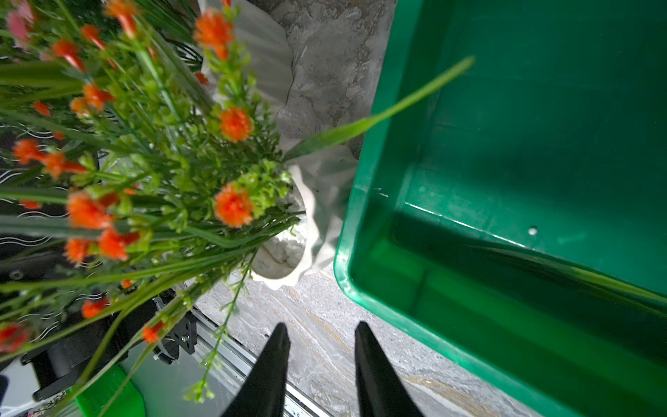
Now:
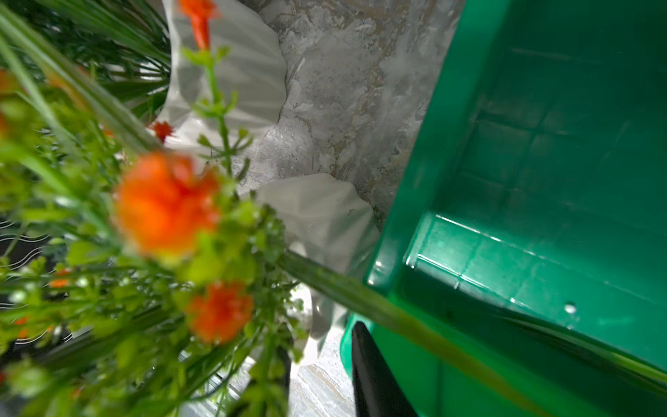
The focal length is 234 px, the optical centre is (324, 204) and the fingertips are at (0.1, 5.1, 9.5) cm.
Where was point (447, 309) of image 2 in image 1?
[429, 245]
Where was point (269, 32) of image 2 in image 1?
[278, 27]
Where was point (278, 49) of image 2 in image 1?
[286, 41]
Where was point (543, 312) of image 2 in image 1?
[511, 238]
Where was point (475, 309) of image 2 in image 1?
[453, 242]
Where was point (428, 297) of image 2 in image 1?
[415, 238]
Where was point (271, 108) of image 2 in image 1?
[281, 89]
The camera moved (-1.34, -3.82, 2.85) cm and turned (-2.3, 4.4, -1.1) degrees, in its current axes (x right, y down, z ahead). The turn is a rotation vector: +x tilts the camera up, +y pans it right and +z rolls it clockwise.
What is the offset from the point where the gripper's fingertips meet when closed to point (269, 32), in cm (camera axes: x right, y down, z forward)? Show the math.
In image 1: (278, 27)
Lens distortion: small, but non-square pixels can throw off triangulation
Depth ~ 15.5 cm
Right of the camera ~ -3.6 cm
Down from the camera ~ -10.7 cm
Offset = (right, down, depth) - fingertips = (-3.6, -10.7, 15.5) - (0.1, 5.1, 9.5) = (-3.7, -15.8, 6.0) cm
Between the fingers? no
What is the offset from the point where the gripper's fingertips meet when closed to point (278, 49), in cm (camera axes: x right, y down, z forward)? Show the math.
In image 1: (286, 41)
Lens distortion: small, but non-square pixels can throw off triangulation
Depth ~ 16.3 cm
Right of the camera ~ -3.2 cm
Down from the camera ~ -10.1 cm
Offset = (right, down, depth) - fingertips = (-3.2, -10.1, 16.3) - (0.1, 5.1, 9.5) = (-3.3, -15.2, 6.8) cm
Between the fingers? no
